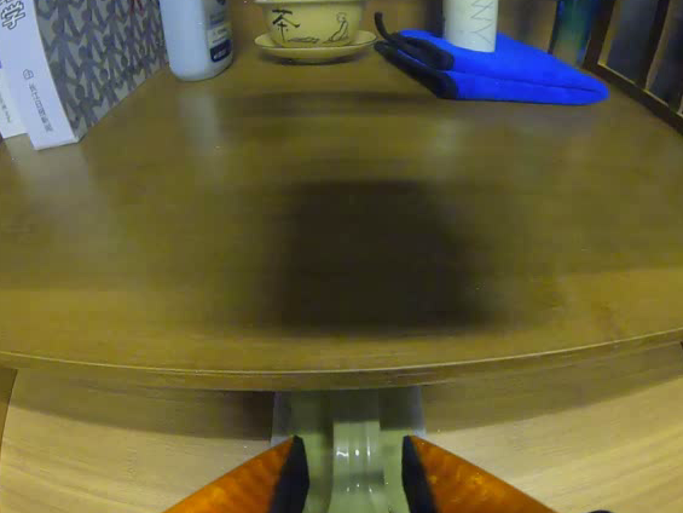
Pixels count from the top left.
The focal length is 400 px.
Prompt: How much distance separates the camera from the countertop seen at (340, 228) in centimetres?
Response: approx. 12.5 cm

Prompt: How much distance separates the camera from the drawer seen at (110, 456) in centimetres?
Response: approx. 16.6 cm

Prompt: How much distance separates the camera from the surface at (55, 182) in centimetres?
Response: approx. 14.8 cm

Prompt: How much distance separates the camera from the surface at (383, 10) in centimetres?
Response: approx. 29.4 cm

Prompt: How much distance separates the camera from the surface at (596, 494) in centimetres?
Response: approx. 15.3 cm

Prompt: How much distance separates the camera from the surface at (311, 168) in centimetres?
Response: approx. 14.9 cm

